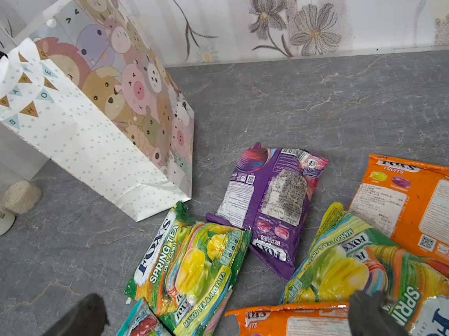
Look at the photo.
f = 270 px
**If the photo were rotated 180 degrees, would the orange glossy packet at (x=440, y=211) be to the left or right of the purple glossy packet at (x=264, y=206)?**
left

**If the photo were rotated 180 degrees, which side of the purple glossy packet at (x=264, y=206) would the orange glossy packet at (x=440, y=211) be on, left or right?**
left

